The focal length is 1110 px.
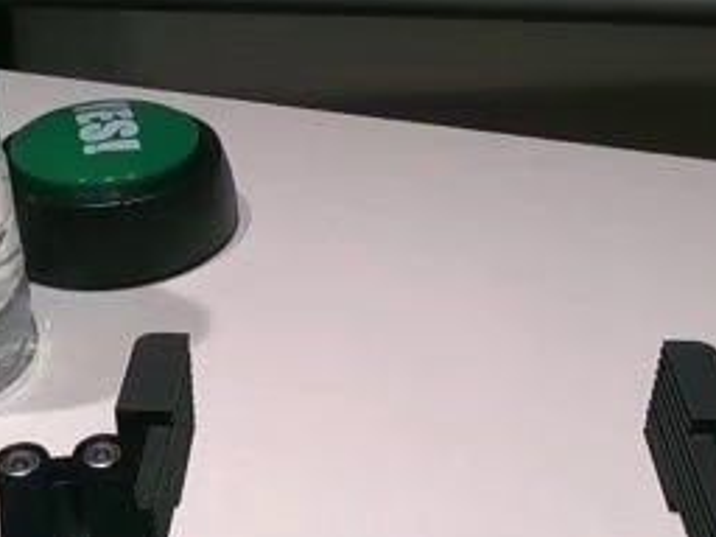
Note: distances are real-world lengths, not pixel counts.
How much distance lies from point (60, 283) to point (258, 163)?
102 mm

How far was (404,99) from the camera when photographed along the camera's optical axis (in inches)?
37.66

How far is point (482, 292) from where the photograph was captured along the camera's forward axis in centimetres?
34.3

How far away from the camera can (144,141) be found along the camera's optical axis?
358 mm

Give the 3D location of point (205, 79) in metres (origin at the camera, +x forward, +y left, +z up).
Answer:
(0.973, 0.135, 0.168)

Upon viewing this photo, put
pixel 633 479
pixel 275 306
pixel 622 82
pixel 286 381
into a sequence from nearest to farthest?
pixel 633 479, pixel 286 381, pixel 275 306, pixel 622 82

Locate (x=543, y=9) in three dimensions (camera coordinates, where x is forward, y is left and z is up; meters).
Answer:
(0.698, -0.118, 0.165)

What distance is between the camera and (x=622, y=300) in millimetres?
340

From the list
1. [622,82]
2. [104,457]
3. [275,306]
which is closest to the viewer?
[104,457]

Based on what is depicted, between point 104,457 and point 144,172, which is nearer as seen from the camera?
point 104,457

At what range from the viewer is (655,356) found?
0.315m

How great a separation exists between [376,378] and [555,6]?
45.2 centimetres

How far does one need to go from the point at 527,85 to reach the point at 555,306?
2.054ft

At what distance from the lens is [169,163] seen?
0.351m

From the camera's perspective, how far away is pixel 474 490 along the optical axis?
0.885 feet

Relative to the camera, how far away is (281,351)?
0.317 meters

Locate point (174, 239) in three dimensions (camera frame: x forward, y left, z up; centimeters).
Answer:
(35.1, 5.8, 0.9)

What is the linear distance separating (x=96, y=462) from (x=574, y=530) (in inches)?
5.65

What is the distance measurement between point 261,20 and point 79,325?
0.647 m

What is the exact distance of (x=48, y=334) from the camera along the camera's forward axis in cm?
32.4

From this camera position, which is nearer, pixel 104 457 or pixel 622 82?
pixel 104 457

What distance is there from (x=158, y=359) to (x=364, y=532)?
4.27 inches
